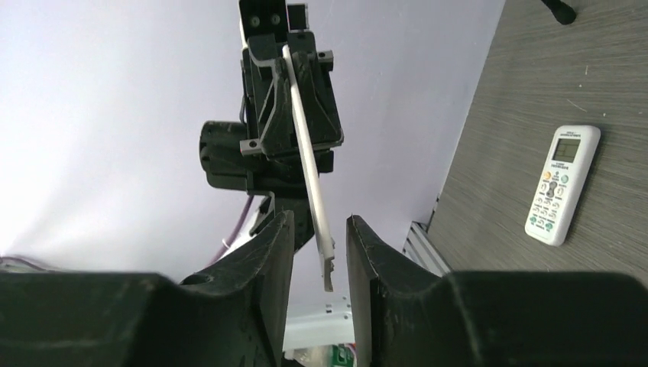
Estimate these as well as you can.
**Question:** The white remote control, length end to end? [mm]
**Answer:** 130

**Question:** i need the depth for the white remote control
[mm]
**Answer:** 349

